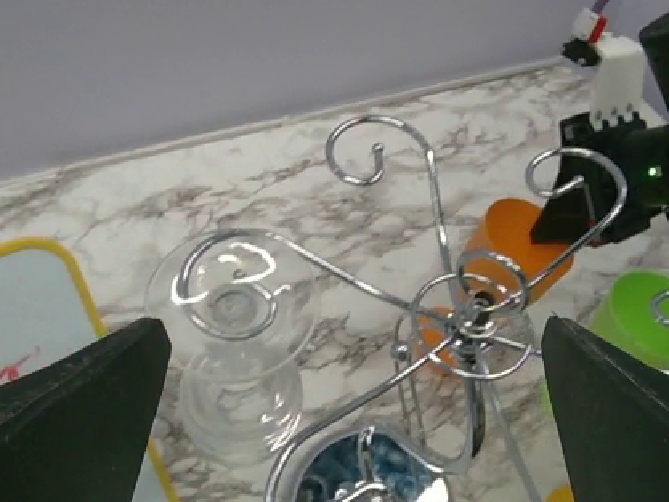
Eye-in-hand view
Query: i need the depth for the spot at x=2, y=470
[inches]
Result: It's about 3.5 in away.
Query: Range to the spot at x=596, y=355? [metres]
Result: Around 0.114 m.
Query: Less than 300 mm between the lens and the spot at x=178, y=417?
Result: No
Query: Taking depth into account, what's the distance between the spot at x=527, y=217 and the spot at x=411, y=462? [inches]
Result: 9.4 in or so.
